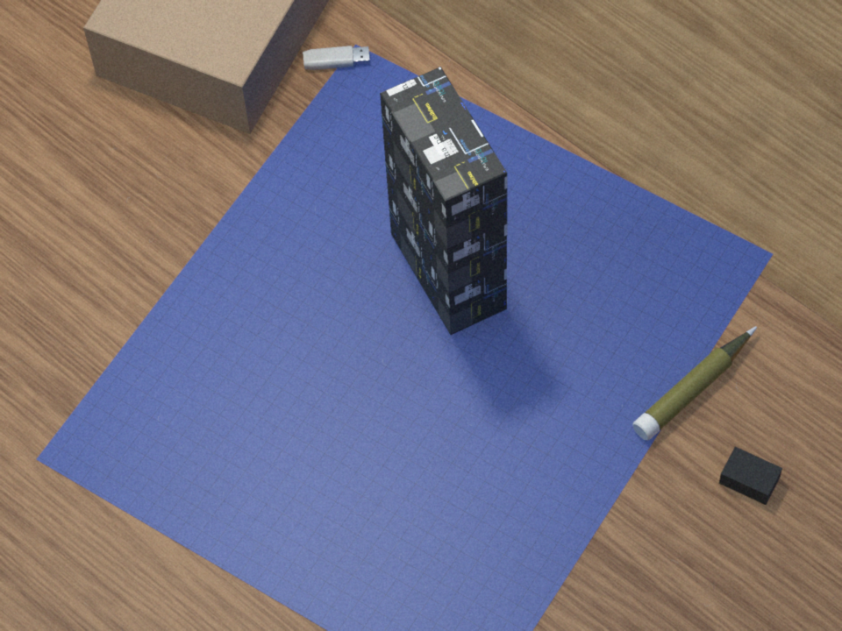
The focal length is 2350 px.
<question>Tell me the distance from the viewpoint to the marker at (689,387). (Unit: cm) Round it.</question>
<answer>Approx. 157 cm.</answer>
<question>Give the depth of the block at (750,475) relative to the camera. (Unit: cm) Round it.</question>
<answer>Approx. 153 cm.</answer>
<question>Can you tell how far the point at (10,29) is from the camera? (Unit: cm) Round it.</question>
<answer>Approx. 174 cm.</answer>
